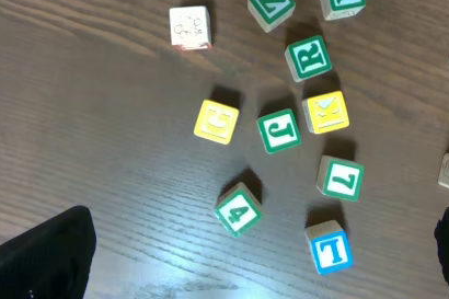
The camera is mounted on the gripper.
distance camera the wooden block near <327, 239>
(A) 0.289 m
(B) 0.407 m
A
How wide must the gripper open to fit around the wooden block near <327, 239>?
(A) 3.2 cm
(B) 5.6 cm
A
